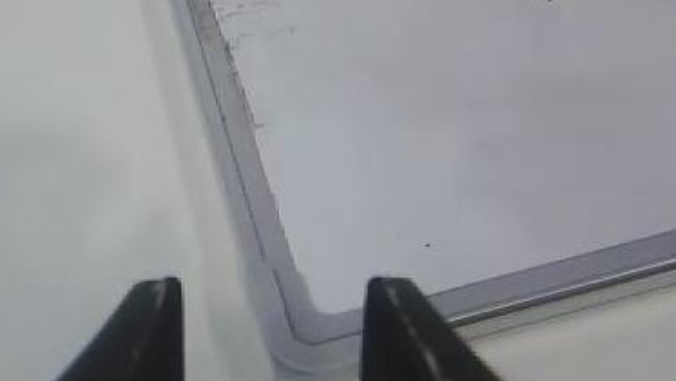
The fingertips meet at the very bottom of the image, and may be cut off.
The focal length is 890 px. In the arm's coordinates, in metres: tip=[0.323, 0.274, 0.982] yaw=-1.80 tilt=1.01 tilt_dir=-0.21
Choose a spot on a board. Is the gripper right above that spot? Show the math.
Board: at (403, 68)
Where the gripper would land: below the image
Offset right in the image ≈ 0.055 m
Offset up in the image ≈ 0.207 m
Image right, in the arm's axes = (cos(yaw), sin(yaw)) = (cos(-1.80), sin(-1.80)) = (-0.227, -0.974)
Image up, in the arm's axes = (-sin(yaw), cos(yaw)) = (0.974, -0.227)
Move = offset right · image right + offset up · image up = 0.055 · (-0.227, -0.974) + 0.207 · (0.974, -0.227) = (0.189, -0.101) m
Target = tip + move = (0.323, 0.274) + (0.189, -0.101) = (0.512, 0.173) m
Length of the move = √(0.189² + (-0.101)²) = 0.214 m
Lined up (within 0.02 m)? 0.214 ≥ 0.02, so no
